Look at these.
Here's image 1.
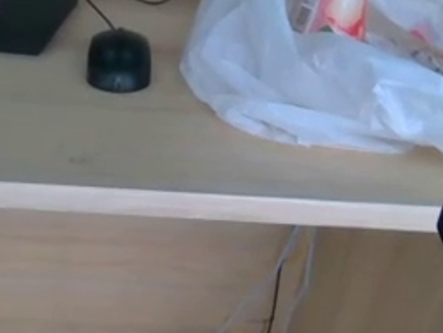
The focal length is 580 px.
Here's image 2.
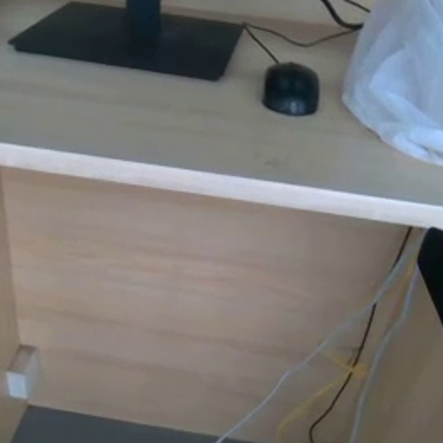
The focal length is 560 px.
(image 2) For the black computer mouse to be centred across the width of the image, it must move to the left.
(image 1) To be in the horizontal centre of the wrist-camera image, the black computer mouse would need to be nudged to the right.
